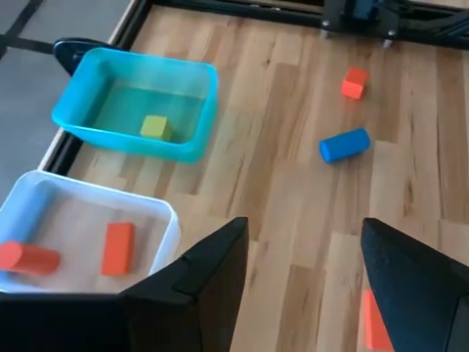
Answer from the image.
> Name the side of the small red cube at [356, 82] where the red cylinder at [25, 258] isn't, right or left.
right
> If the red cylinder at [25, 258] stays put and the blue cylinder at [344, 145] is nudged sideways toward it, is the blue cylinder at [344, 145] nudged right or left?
left
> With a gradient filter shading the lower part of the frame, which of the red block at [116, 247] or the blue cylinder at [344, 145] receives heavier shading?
the red block
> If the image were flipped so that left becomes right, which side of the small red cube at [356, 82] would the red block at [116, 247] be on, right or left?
right
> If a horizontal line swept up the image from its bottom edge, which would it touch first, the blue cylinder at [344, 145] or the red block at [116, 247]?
the red block
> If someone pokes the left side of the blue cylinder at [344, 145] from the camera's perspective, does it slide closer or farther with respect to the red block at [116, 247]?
farther
